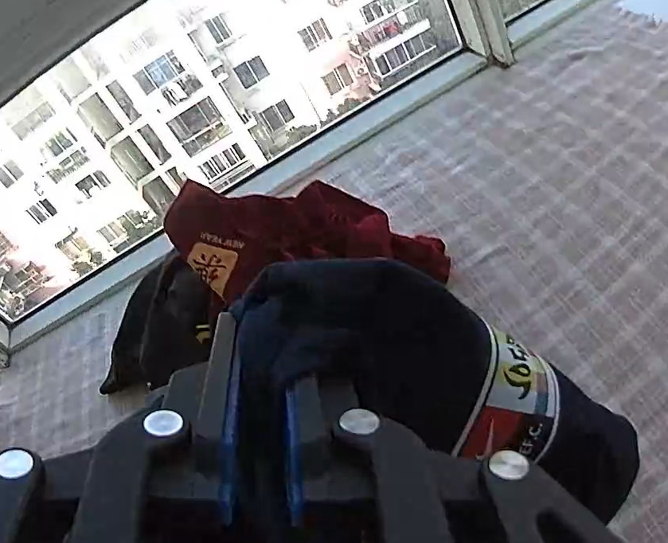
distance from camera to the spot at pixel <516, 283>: 42 cm
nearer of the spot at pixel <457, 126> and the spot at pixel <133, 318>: the spot at pixel <133, 318>
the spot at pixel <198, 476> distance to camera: 7 cm
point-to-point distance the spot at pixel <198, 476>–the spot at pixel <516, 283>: 39 cm
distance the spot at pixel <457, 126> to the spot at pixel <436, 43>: 19 cm
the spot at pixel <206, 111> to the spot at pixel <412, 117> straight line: 29 cm
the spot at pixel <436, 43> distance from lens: 69 cm
